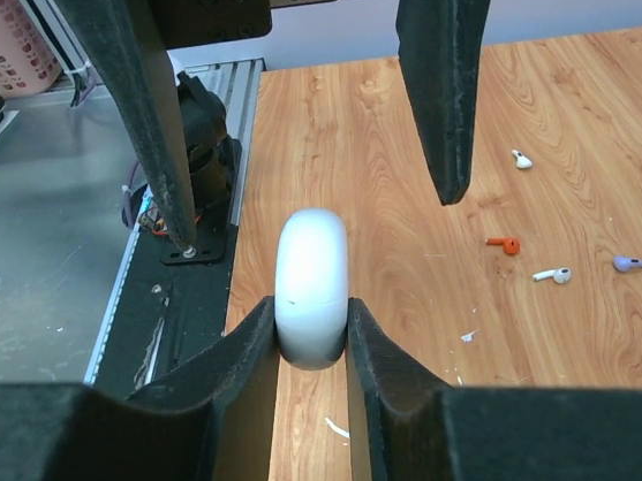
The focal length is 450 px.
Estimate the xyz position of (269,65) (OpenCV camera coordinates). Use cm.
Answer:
(-8.5, -28.8, 74.3)

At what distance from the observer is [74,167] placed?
2.052ft

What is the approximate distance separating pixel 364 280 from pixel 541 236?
186mm

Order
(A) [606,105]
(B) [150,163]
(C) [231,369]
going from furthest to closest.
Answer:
(A) [606,105]
(B) [150,163]
(C) [231,369]

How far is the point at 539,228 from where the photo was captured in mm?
456

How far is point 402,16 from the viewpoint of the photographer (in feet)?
0.492

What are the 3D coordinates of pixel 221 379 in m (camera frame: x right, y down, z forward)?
(-0.018, 0.025, 0.082)

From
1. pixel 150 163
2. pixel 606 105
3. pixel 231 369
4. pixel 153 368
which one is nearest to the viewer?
pixel 231 369

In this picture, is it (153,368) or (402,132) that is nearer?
(153,368)

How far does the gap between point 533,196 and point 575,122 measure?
145 millimetres

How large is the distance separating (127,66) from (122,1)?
14mm

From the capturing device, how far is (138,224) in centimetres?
53.5

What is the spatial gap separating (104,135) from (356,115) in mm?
370

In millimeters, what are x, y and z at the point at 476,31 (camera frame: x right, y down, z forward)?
(40, -53, 113)

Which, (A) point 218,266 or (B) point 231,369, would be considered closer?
(B) point 231,369

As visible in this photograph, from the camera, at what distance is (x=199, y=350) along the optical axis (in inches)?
16.63

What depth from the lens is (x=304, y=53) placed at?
2.376ft

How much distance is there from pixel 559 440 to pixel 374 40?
753 mm

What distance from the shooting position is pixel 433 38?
12.3cm

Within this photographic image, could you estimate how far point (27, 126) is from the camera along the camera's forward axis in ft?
2.321

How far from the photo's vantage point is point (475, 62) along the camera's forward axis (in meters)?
0.116

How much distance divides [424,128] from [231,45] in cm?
67.0
